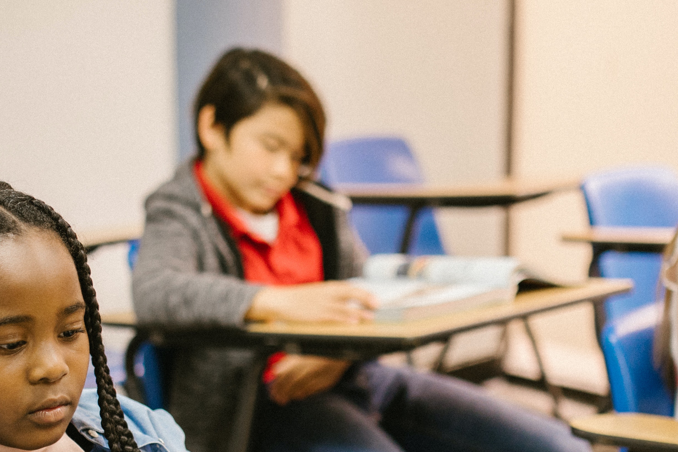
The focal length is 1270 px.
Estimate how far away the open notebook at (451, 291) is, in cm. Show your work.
Endpoints: (361, 278), (523, 278)
Actual size ~ 31.7 cm
Apparent size = 523 - 361 = 162 px
Distance from the camera = focal length * actual size / apparent size = 1270 * 31.7 / 162 = 248.5 cm
